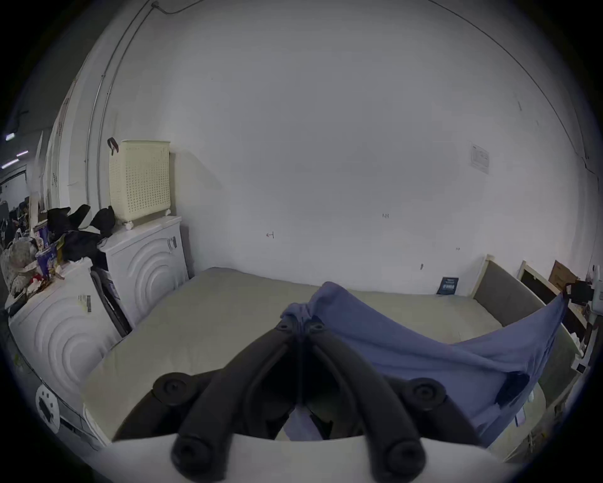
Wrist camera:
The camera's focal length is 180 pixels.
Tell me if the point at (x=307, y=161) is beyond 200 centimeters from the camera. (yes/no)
No.
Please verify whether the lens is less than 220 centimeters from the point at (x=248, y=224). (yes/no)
Yes.
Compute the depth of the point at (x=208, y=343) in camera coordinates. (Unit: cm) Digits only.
55.6
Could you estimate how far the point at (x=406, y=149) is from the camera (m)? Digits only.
0.769
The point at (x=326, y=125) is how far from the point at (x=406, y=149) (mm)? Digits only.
451
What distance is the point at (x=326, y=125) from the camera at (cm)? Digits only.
79.6
